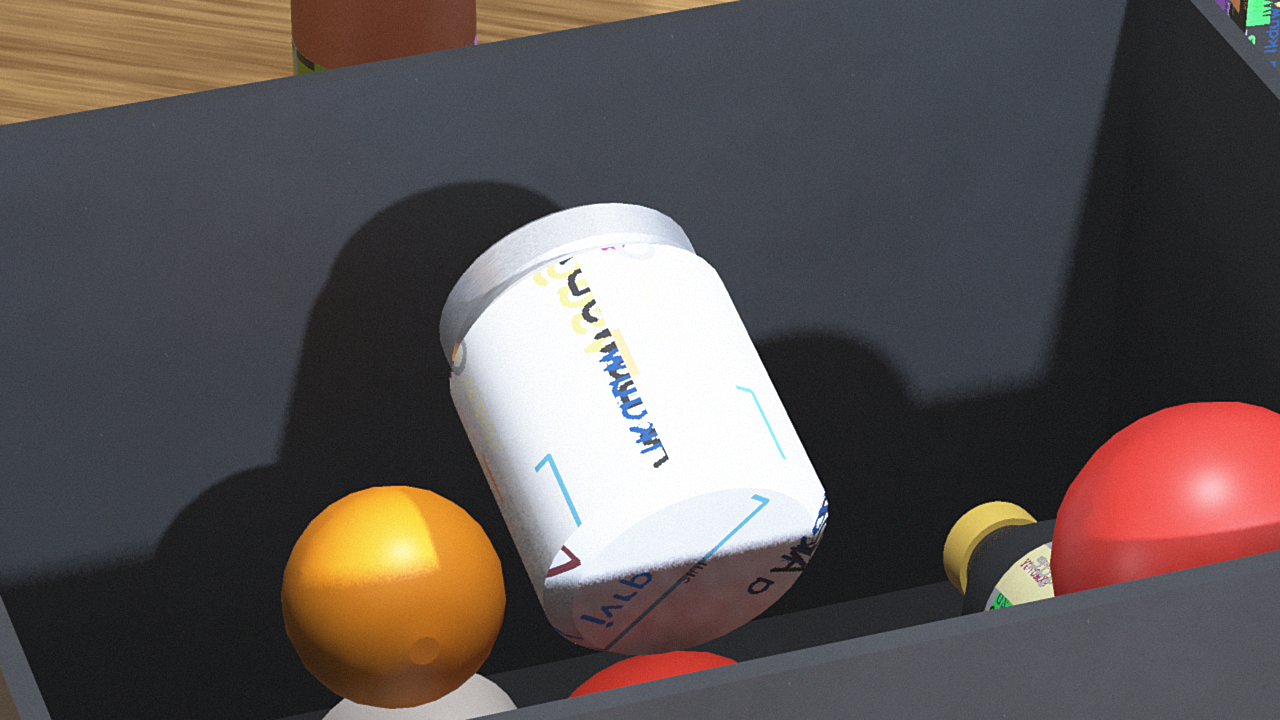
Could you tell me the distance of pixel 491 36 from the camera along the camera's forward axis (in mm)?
1844

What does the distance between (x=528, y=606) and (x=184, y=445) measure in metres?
0.132

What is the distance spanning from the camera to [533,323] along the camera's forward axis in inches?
51.92

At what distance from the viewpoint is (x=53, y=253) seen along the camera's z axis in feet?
4.533

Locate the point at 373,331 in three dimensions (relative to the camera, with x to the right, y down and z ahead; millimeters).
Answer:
(-77, -8, 1432)

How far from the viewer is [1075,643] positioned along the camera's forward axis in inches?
46.64

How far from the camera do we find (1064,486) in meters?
1.552

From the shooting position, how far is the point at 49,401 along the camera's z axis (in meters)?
1.407

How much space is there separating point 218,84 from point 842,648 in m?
0.699

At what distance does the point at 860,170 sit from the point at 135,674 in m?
0.260

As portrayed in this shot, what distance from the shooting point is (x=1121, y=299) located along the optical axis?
4.968 ft

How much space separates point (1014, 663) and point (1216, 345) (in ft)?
0.953

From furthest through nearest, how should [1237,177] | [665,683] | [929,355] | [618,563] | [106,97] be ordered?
[106,97], [929,355], [1237,177], [618,563], [665,683]

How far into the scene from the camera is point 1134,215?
149.2 centimetres

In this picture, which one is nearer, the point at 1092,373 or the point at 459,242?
the point at 459,242

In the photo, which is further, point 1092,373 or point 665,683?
point 1092,373

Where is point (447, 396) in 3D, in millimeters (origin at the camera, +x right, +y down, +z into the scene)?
(-56, 11, 1453)
